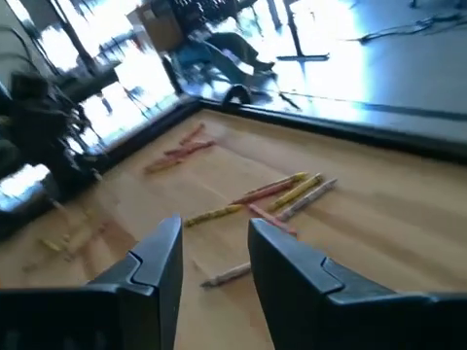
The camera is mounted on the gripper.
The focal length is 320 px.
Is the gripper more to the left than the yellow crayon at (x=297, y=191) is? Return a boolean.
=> True
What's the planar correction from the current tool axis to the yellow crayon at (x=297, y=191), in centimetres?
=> Move the gripper 12.1cm right and 10.4cm down.
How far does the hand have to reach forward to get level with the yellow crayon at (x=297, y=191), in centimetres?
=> Around 27.5cm forward.
